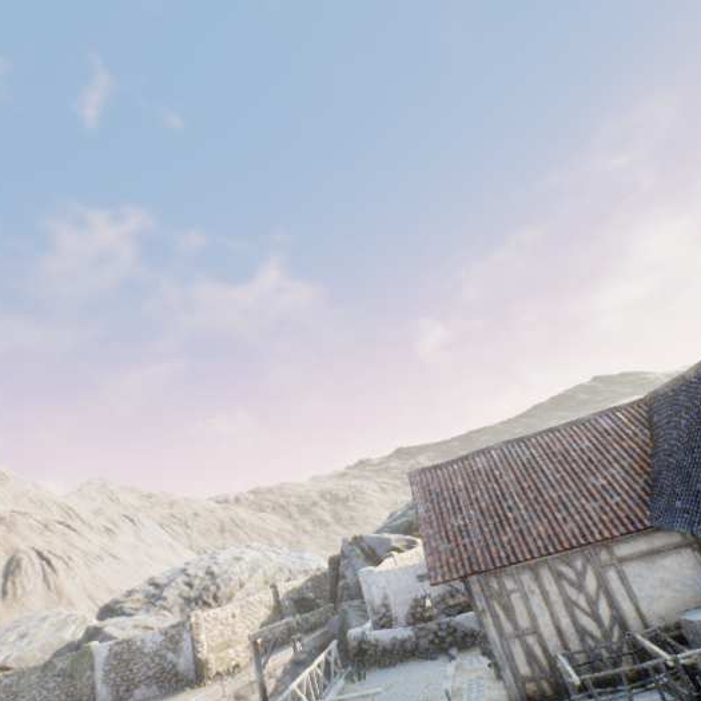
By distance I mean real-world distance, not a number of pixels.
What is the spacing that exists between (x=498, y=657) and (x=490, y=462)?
533 centimetres

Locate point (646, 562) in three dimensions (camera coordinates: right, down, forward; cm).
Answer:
(686, 498, 1005)

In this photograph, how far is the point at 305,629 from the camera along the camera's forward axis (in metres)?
25.7

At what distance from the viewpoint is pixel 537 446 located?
44.9ft

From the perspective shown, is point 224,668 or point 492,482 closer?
point 492,482

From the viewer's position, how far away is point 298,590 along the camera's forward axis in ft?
92.4

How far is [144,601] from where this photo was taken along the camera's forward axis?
3056 centimetres

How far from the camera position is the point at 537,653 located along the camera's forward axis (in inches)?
393

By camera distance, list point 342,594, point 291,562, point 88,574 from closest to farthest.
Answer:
point 342,594
point 291,562
point 88,574

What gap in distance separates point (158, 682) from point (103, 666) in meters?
3.27

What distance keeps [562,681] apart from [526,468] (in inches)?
208

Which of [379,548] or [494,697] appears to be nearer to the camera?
[494,697]

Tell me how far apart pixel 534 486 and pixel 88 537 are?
7554 centimetres

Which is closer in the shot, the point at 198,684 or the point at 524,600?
the point at 524,600

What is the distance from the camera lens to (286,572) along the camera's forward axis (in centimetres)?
3466

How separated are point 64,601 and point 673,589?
58.8 metres

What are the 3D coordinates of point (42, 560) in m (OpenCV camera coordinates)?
(-39.01, 26.67, 51.49)

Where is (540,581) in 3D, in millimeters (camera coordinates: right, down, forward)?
(4594, 5673, 10417)

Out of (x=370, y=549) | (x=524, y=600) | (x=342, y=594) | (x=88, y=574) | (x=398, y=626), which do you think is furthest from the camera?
(x=88, y=574)

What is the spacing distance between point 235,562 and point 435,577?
93.3 ft

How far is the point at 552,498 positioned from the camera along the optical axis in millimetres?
11759

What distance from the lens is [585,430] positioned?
13.6 metres

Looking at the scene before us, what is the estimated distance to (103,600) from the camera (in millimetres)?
48795
